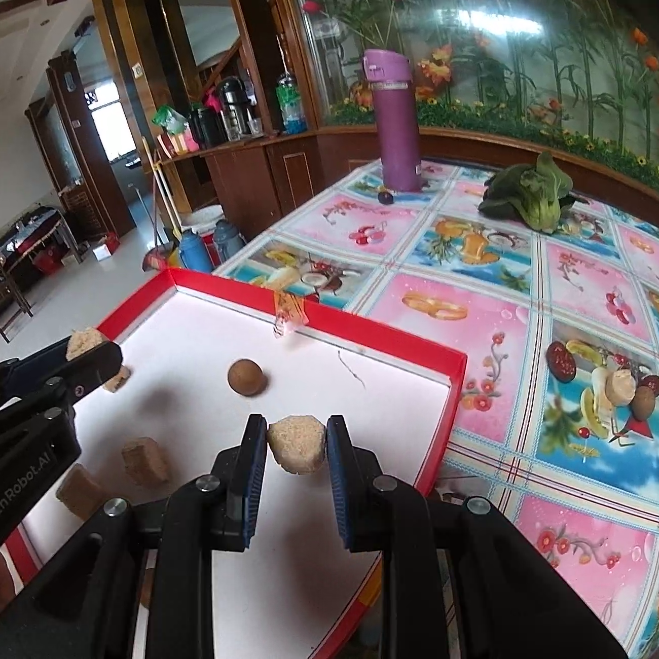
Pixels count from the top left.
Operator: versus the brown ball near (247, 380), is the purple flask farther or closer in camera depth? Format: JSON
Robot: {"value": "farther"}
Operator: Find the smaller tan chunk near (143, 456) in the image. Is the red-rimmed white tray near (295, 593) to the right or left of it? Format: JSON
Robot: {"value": "right"}
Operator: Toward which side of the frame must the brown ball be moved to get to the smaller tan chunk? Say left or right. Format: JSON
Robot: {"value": "left"}
